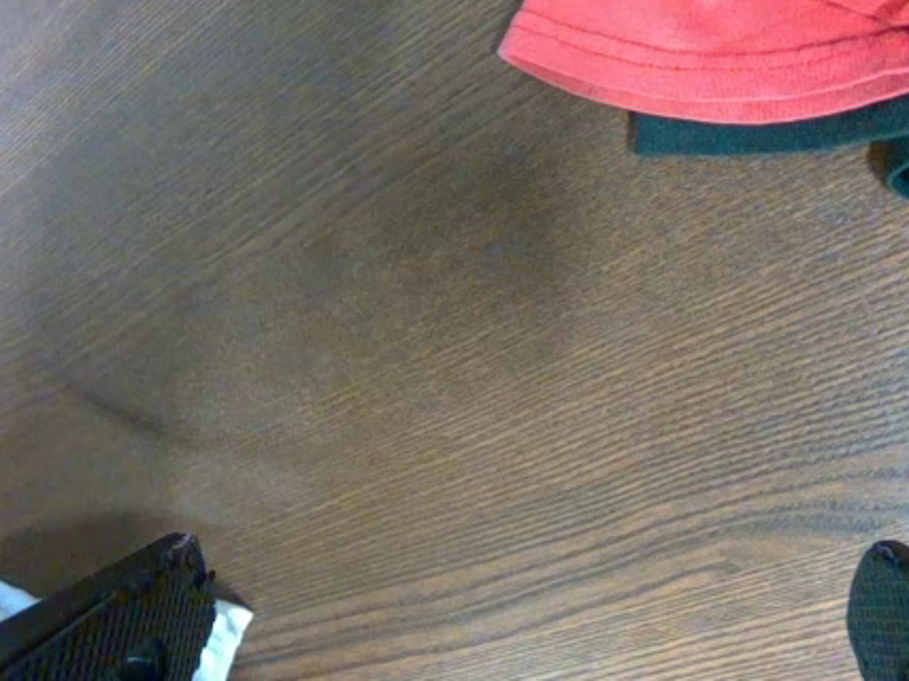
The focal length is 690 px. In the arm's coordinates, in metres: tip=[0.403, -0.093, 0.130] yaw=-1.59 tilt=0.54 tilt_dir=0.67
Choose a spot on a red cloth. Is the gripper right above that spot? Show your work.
Red cloth: at (746, 32)
Going straight down, the gripper lands at: (685, 421)
Error right in the image ≈ 0.019 m
Error up in the image ≈ 0.120 m
Image right, in the arm's axes = (cos(yaw), sin(yaw)) = (cos(-1.59), sin(-1.59)) = (-0.019, -1.000)
Image up, in the arm's axes = (-sin(yaw), cos(yaw)) = (1.000, -0.019)
Move = error right * image right + error up * image up = 0.019 * (-0.019, -1.000) + 0.120 * (1.000, -0.019) = (0.120, -0.021) m
New position = tip + move = (0.403, -0.093) + (0.120, -0.021) = (0.523, -0.114) m
Length of the move = sqrt(0.120^2 + (-0.021)^2) = 0.122 m
Lined up (within 0.02 m)? 0.122 >= 0.02, so no
